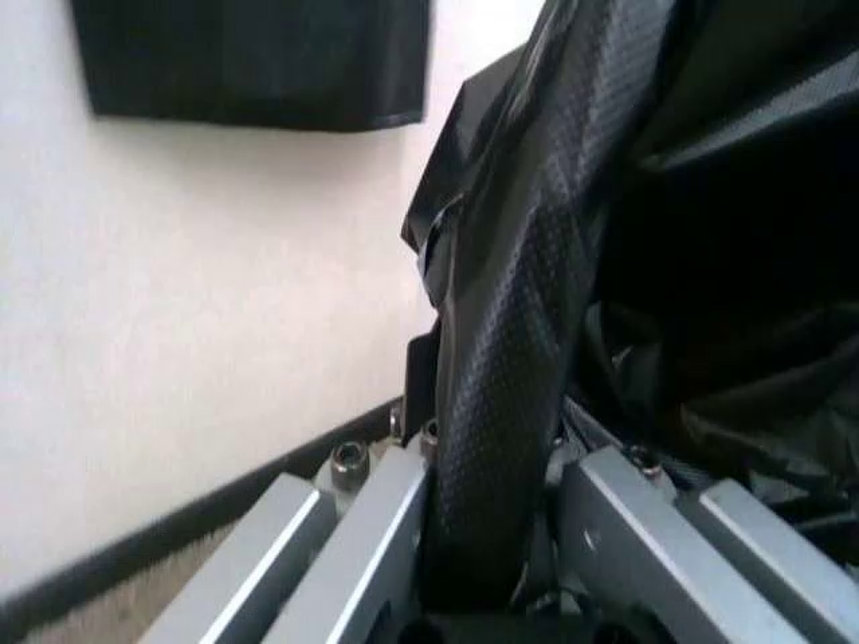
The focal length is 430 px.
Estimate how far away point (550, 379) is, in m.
0.075
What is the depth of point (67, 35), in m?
0.299
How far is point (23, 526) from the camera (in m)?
0.420
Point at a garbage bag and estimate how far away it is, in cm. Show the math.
Location: (275, 63)
Opposite edges: (83, 65), (424, 65)
Size in the image = 424 - 83 = 341 px
True size ≈ 28.2 cm
Distance from the camera = focal length × true size / size in the image = 430 × 28.2 / 341 = 35.6 cm
